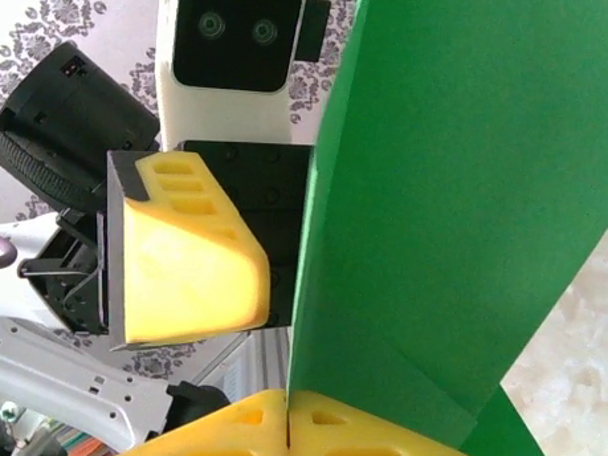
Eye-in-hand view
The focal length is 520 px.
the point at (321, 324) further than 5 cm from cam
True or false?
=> true
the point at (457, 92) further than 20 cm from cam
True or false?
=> false
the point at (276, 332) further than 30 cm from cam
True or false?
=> true
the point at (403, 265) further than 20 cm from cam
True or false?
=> false
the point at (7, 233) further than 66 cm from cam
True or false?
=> false
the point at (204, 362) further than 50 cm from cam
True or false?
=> true
